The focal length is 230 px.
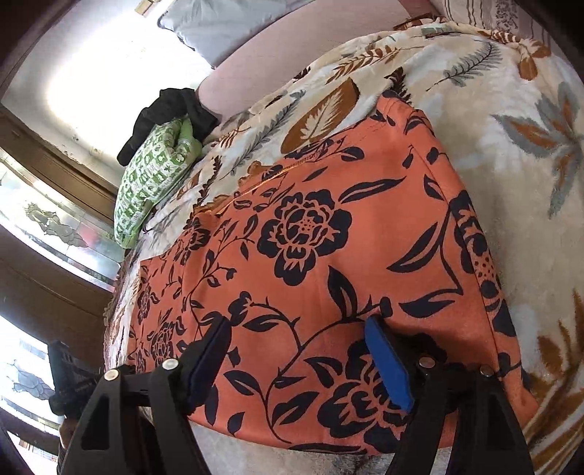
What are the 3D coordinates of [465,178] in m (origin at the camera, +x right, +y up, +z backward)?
(0.119, 0.055, -0.116)

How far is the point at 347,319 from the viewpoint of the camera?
4.38 inches

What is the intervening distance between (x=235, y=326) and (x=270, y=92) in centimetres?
56.9

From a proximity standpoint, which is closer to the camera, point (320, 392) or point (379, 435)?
point (379, 435)

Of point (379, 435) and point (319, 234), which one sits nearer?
point (379, 435)

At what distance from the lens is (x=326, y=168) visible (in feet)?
0.58

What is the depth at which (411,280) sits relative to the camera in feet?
0.32

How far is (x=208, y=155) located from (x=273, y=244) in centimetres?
52.5

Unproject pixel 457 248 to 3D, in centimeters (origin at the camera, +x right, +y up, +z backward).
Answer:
(7.7, 0.4, -8.7)

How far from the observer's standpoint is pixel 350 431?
0.260ft

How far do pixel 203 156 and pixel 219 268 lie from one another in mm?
556

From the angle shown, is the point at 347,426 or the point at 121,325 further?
the point at 121,325

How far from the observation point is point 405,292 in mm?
97

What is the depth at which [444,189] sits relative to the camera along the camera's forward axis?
98mm

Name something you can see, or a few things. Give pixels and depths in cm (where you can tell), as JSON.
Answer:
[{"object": "green pillow", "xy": [153, 175], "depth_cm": 53.7}, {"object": "cloth", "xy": [329, 256], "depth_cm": 13.5}, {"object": "blanket", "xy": [529, 154]}, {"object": "dark garment", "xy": [172, 113], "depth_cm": 54.7}]

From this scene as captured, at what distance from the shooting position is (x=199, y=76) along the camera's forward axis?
1.977 feet

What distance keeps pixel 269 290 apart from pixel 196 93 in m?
0.72

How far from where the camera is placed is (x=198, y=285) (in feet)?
0.69
